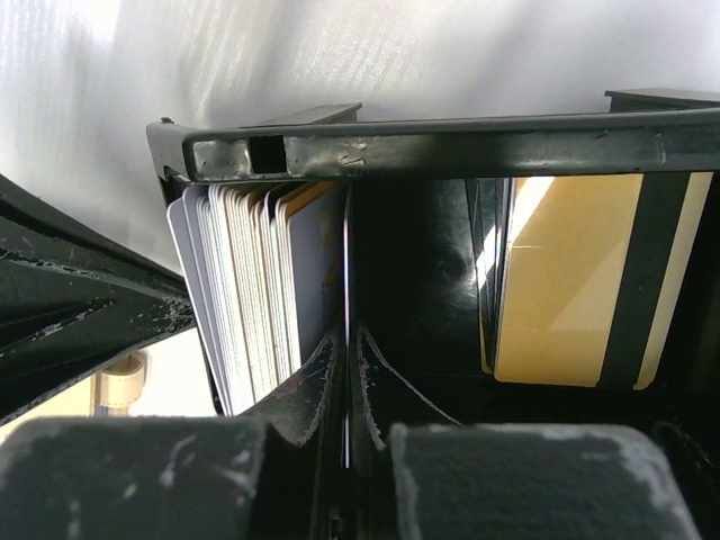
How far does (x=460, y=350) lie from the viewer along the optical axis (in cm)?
17.2

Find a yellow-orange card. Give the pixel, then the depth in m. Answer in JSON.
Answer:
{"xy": [563, 282], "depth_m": 0.136}

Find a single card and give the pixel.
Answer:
[347,259]

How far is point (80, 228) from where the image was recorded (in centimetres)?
13.8

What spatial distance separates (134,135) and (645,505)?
0.186 meters

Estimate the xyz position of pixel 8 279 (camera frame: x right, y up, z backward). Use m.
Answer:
(-0.094, -0.002, -0.117)

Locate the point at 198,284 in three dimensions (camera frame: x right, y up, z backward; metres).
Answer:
(-0.044, -0.003, -0.120)

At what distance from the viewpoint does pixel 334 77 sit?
0.485ft

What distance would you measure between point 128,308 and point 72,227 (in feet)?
0.100

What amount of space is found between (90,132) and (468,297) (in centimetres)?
15.8

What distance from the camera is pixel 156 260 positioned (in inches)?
7.41

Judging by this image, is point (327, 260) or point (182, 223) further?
point (327, 260)

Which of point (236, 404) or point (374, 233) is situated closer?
point (236, 404)

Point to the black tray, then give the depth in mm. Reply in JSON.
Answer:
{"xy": [450, 152], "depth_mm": 78}

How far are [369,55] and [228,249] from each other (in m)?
0.080

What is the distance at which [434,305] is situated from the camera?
166 mm

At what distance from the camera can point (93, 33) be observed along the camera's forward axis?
0.504 ft

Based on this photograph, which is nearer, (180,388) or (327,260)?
(327,260)

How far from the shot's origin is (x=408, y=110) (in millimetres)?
148

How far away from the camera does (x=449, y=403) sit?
6.59 inches
